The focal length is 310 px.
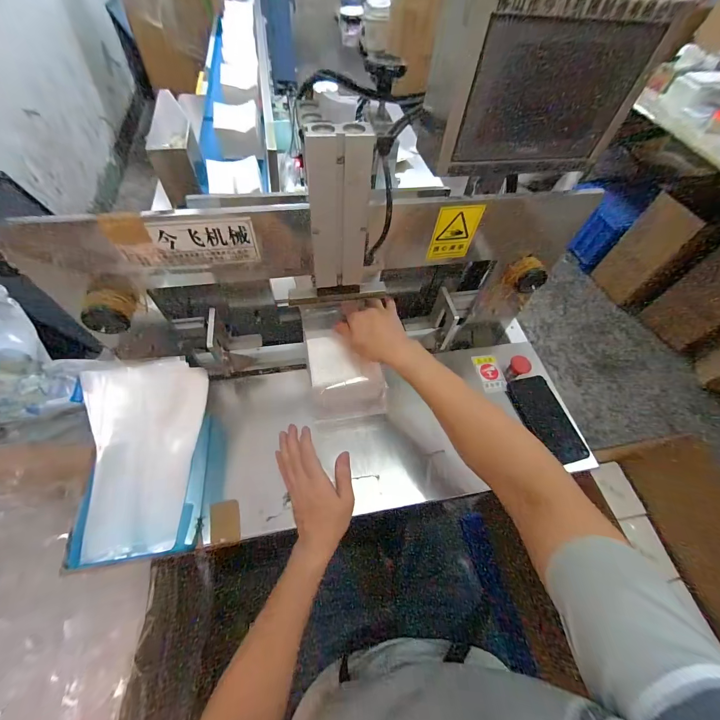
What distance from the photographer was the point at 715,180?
1437mm

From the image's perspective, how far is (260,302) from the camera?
638 millimetres

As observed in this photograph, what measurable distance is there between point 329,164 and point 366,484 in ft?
1.400

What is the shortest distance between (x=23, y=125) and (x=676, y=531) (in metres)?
2.706

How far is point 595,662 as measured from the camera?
240mm

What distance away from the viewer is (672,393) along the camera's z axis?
133.9cm

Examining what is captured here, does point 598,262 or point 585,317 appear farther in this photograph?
point 598,262

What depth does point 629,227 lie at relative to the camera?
1605 millimetres

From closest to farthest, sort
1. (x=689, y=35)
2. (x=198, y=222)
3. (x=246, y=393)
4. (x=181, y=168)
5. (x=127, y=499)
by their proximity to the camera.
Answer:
(x=198, y=222)
(x=127, y=499)
(x=246, y=393)
(x=181, y=168)
(x=689, y=35)

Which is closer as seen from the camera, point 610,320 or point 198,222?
point 198,222

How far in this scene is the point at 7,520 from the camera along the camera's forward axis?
61.6 cm

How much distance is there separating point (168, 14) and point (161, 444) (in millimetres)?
2693

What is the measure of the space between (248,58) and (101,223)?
1224 millimetres

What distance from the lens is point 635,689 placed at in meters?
0.218

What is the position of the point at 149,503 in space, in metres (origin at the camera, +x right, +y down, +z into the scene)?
(-0.287, 0.195, 0.428)

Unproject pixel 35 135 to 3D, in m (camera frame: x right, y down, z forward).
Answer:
(-1.513, -1.046, 1.468)

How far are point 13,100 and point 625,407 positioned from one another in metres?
2.992

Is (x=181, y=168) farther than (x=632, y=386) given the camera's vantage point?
No

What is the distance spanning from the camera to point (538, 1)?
0.282 meters

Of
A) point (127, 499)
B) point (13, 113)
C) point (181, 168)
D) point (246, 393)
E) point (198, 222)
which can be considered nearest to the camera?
point (198, 222)

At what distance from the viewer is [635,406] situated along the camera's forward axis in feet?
4.724

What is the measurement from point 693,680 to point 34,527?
3.236ft

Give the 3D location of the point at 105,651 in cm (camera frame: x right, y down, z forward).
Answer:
(-44.3, 50.9, 54.9)
